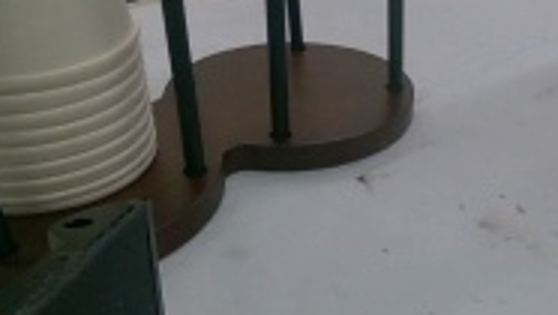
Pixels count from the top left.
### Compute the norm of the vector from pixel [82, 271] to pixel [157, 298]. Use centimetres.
2.4 cm

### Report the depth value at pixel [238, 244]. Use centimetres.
21.2 cm

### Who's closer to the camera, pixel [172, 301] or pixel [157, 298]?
pixel [157, 298]

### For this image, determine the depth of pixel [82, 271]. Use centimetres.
8.1 cm

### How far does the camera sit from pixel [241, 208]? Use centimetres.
23.0 cm

